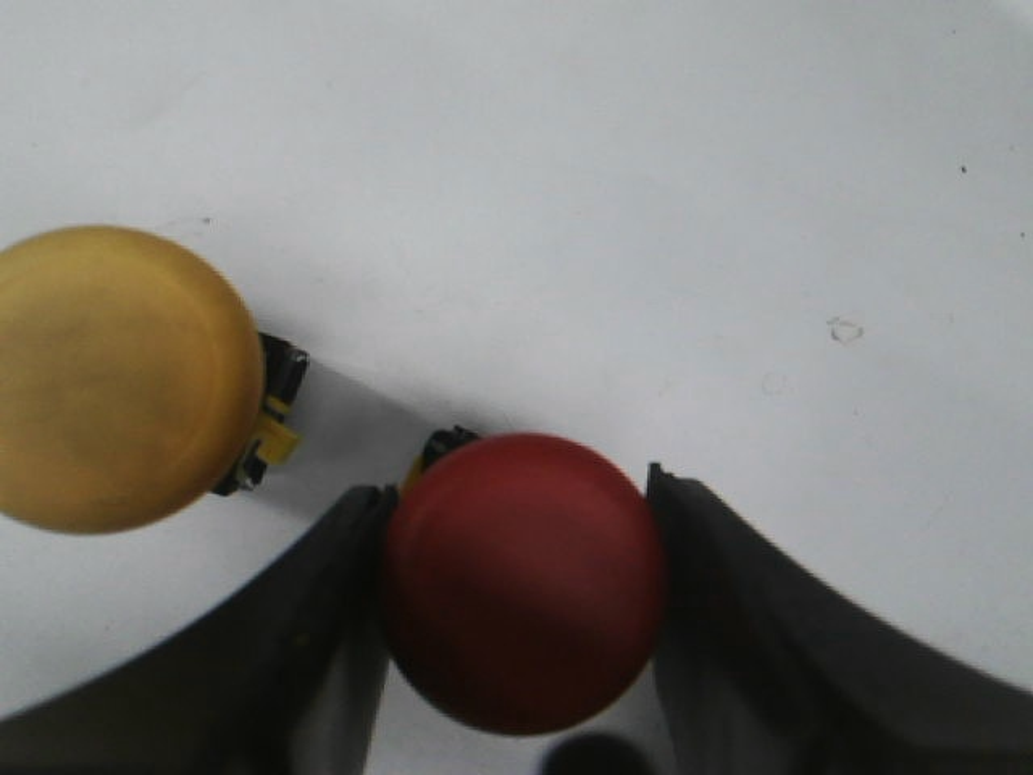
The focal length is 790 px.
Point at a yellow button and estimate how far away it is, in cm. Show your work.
Position in the image: (134, 372)
Edges: (131, 231), (131, 527)
Span in pixels = 527 - 231 = 296 px
True span ≈ 3.7 cm
Depth = focal length × true span / span in pixels = 790 × 3.7 / 296 = 9.9 cm
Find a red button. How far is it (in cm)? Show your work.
Position in the image: (525, 585)
Edges: (523, 435), (523, 733)
Span in pixels = 733 - 435 = 298 px
True span ≈ 3.7 cm
Depth = focal length × true span / span in pixels = 790 × 3.7 / 298 = 9.8 cm
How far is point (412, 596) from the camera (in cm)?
10.0
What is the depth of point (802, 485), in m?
0.194
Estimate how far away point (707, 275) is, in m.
0.194
